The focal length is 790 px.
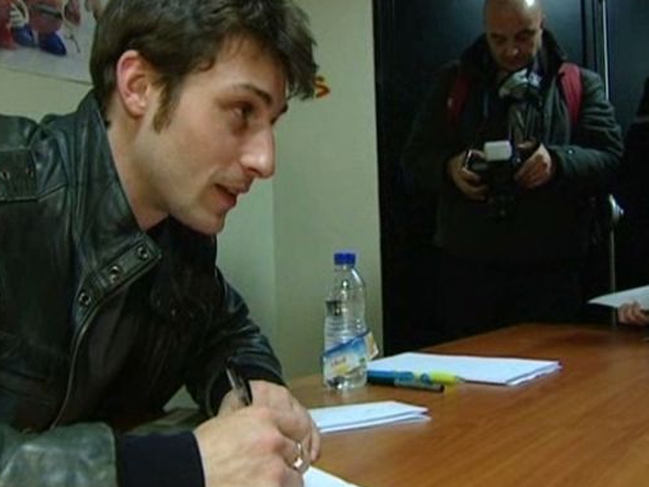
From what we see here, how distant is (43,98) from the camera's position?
1883 millimetres

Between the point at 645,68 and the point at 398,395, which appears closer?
the point at 398,395

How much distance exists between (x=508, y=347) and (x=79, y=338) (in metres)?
0.98

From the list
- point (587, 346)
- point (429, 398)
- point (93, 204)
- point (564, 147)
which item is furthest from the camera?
point (564, 147)

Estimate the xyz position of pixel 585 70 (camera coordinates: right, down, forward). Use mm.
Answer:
(744, -492, 2273)

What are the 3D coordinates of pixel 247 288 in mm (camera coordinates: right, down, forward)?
(-264, 156, 2729)

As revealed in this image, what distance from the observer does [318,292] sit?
2822 mm

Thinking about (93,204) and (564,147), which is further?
(564,147)

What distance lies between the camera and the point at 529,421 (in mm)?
985

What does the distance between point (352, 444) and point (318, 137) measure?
1969 mm

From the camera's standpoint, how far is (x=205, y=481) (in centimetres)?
61

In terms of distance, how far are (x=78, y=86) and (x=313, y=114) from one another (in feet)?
3.25

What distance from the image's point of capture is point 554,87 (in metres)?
2.19

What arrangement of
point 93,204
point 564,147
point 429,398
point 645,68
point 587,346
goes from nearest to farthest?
point 93,204
point 429,398
point 587,346
point 564,147
point 645,68

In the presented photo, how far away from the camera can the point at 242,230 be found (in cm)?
271

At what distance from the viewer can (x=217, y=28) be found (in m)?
0.86

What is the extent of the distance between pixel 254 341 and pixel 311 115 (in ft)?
5.66

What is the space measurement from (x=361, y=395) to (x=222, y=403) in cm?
25

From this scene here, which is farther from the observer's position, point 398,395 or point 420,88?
point 420,88

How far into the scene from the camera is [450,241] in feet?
7.60

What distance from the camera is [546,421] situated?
0.98 metres

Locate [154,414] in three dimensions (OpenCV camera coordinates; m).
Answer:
(-0.23, 0.23, 1.06)

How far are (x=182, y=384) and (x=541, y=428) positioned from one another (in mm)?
491
